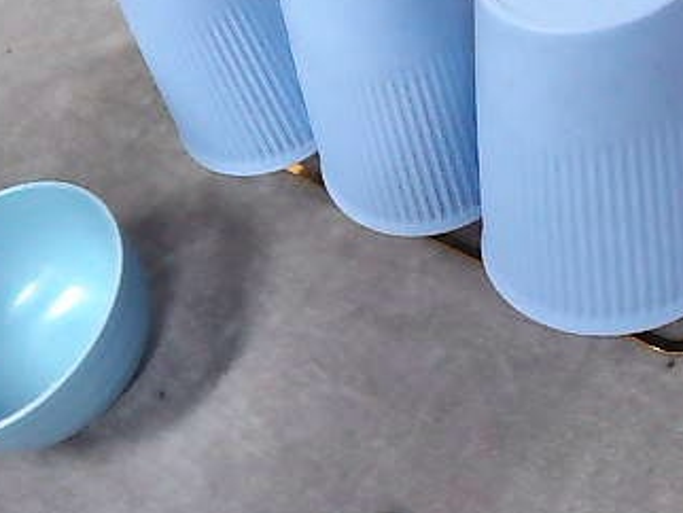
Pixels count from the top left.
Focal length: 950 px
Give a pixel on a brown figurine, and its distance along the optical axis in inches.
I don't see the brown figurine anywhere in the frame.
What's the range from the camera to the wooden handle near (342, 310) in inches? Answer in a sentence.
I'd need a view that shows the wooden handle, and this one doesn't.
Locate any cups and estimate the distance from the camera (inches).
(605, 102), 9.3 in
